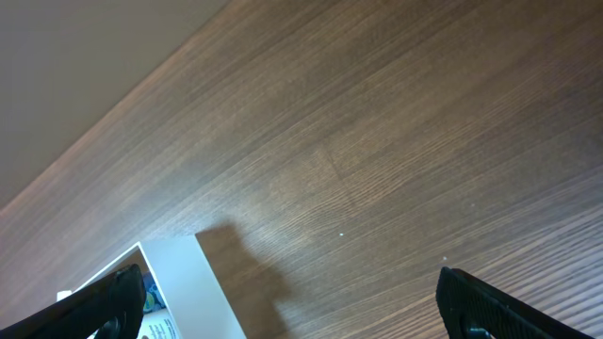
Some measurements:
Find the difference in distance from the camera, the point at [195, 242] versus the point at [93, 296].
38.0 centimetres
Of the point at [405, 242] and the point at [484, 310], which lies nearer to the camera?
the point at [484, 310]
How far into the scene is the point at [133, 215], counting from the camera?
50.3 centimetres
